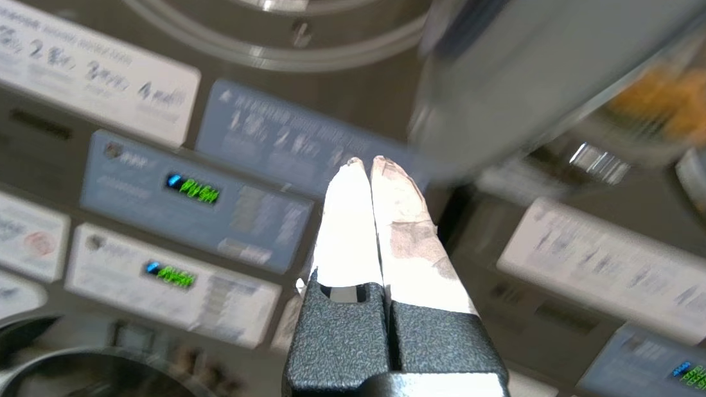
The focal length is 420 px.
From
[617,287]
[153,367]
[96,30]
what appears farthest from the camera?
[153,367]

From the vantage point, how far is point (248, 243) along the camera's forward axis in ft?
1.818

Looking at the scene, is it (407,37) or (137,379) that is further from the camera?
(137,379)

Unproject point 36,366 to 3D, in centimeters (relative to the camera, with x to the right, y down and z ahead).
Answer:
(-50.6, 26.9, 64.9)

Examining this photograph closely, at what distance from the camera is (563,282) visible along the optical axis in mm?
548

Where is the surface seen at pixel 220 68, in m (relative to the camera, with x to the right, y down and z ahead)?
(-0.152, -0.149, 0.471)

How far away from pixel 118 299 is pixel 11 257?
0.527 ft

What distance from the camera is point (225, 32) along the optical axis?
46.8 centimetres

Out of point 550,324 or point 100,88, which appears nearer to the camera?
point 100,88

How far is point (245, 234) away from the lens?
1.801 feet

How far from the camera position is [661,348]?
1.859 ft

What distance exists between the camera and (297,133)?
50.1 centimetres

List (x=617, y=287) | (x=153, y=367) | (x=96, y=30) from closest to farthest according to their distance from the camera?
(x=96, y=30), (x=617, y=287), (x=153, y=367)

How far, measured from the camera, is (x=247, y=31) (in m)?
0.476

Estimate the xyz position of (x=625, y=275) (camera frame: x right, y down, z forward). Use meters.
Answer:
(0.338, 0.096, 0.536)

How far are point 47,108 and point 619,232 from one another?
71.0cm

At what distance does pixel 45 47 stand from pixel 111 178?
16.8 centimetres

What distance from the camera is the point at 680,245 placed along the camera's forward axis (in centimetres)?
51.8

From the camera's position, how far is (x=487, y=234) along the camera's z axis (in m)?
0.554

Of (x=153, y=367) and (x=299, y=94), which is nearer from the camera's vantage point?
(x=299, y=94)

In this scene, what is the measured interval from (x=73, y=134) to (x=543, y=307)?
0.637 m

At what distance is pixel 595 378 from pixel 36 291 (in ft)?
2.622

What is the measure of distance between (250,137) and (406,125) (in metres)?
0.188
